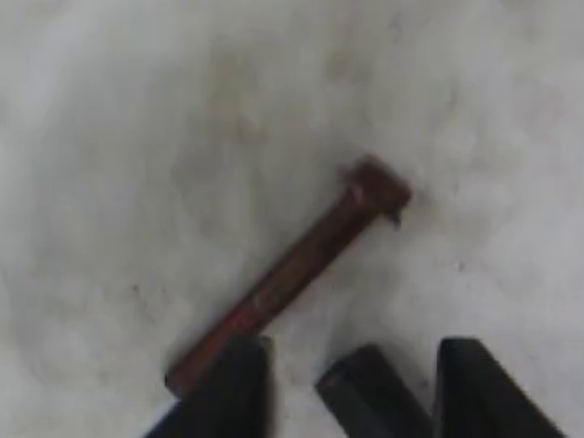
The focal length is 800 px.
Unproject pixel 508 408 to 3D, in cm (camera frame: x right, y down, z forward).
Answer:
(2.5, 2.2, 9.3)

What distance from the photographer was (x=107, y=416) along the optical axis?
0.647 ft

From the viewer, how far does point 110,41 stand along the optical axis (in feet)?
0.67

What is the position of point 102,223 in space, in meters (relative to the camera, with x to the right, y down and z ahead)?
(-0.047, 0.001, 0.201)

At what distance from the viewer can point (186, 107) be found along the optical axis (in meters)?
0.20

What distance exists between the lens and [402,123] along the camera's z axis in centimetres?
20.1

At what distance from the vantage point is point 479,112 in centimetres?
20.0

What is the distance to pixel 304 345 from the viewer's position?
0.20 m

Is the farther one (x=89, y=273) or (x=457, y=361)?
(x=89, y=273)

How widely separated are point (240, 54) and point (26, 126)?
0.184 feet

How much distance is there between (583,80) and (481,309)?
0.07m

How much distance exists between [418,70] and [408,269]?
51 millimetres

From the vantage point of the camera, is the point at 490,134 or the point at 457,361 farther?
the point at 490,134

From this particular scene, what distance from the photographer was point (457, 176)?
0.20m

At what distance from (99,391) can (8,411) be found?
0.02 metres

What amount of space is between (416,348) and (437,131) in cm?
5.4

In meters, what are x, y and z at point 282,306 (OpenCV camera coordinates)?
(-0.002, 0.020, 0.189)

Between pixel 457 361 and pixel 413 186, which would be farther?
pixel 413 186

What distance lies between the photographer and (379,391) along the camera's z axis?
182mm

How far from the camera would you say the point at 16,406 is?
7.79 inches

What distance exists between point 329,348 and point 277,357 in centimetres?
1.3
